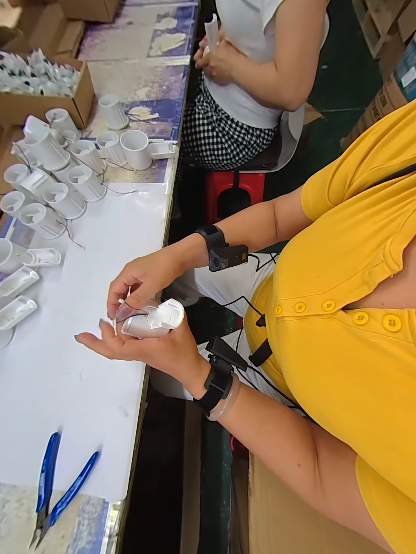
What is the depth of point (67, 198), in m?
0.378
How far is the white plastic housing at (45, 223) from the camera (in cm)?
38.9
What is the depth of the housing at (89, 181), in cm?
40.9
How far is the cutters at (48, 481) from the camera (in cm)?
26.2
